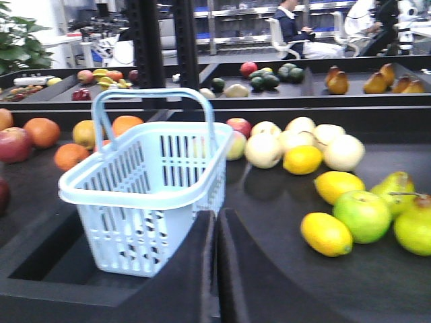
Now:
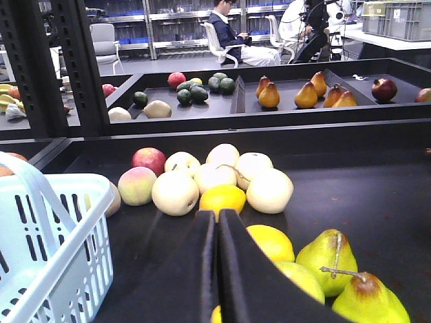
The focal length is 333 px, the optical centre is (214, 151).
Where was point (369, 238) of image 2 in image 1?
[429, 191]
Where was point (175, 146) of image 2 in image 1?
[258, 118]
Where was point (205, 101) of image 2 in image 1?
[275, 88]
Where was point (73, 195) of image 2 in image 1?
[201, 137]
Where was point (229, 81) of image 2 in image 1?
[299, 71]
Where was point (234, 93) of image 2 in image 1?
[303, 81]
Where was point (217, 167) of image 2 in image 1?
[298, 133]
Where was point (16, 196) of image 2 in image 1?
[161, 136]
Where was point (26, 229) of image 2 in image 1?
[164, 161]
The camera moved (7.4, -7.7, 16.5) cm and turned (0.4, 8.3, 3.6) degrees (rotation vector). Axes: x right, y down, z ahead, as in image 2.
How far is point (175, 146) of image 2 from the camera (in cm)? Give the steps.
Same point in image 1: (258, 118)
Lens distortion: small
Corrected for the turn = (258, 118) rotated by (-0.4, -8.3, -3.6) degrees = (207, 119)
Shift in x = 207 - 175 = 32 px
Pixels from centre = 207 - 214 = -7 px
Depth = (focal length · move right - pixels from centre · move ahead) / shift = (333 · 7.4 - (-7) · 16.5) / 32 = (2464.2 - (-115.5)) / 32 = 2579.7 / 32 = 80.6 cm
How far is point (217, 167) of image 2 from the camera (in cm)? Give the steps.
Same point in image 1: (298, 133)
Lens distortion: small
Corrected for the turn = (298, 133) rotated by (-0.4, -8.3, -3.6) degrees = (247, 132)
Shift in y = 132 - 167 = -35 px
Pixels from centre = 132 - 151 = -19 px
Depth = (focal length · move down - pixels from centre · move ahead) / shift = (333 · (-7.7) - (-19) · 16.5) / (-35) = (-2564.1 - (-313.5)) / (-35) = -2250.6 / (-35) = 64.3 cm
